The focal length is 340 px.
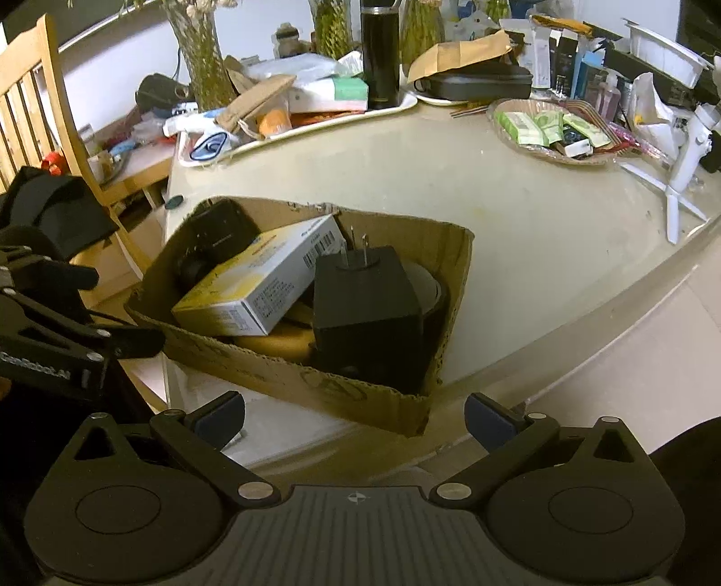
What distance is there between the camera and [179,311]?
0.741 ft

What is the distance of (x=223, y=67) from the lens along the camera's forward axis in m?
0.486

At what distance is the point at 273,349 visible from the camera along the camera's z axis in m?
0.218

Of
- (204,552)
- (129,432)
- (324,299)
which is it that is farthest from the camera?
(324,299)

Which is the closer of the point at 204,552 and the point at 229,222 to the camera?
the point at 204,552

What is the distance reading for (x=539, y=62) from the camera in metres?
0.532

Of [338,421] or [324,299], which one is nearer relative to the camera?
[324,299]

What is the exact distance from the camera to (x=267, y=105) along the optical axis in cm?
42.3

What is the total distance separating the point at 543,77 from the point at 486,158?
441mm

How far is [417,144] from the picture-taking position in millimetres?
451

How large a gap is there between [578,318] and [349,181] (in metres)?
0.309

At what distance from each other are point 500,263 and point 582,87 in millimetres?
617

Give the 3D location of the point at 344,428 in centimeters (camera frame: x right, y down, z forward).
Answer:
(-0.9, 8.2, 23.3)

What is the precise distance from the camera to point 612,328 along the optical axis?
11.87 inches

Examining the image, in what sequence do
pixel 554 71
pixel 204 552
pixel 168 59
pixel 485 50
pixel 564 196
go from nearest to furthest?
1. pixel 204 552
2. pixel 564 196
3. pixel 485 50
4. pixel 554 71
5. pixel 168 59

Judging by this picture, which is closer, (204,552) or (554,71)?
(204,552)

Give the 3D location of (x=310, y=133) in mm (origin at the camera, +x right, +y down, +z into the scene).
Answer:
(-77, -297, 497)

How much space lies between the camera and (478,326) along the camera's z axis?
0.903ft

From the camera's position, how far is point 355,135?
47.8cm

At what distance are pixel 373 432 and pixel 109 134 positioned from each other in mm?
1203

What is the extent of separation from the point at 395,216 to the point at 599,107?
2.196ft

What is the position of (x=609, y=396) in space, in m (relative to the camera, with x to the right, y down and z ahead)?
(0.279, 0.092, 0.288)

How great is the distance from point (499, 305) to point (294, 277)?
0.603 feet
